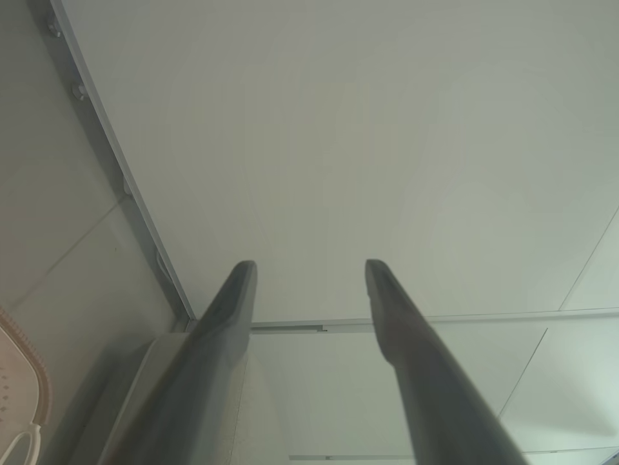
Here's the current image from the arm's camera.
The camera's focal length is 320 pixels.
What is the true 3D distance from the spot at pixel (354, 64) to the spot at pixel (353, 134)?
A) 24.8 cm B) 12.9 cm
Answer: B
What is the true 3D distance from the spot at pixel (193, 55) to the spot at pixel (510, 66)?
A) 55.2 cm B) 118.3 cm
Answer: A
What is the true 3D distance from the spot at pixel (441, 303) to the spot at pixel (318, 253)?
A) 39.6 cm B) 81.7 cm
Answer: A
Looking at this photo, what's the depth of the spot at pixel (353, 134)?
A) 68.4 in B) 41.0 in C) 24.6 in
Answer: C
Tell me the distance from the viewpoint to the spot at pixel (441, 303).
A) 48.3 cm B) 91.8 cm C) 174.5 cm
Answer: B
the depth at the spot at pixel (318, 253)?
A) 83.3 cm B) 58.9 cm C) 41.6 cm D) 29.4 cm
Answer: A
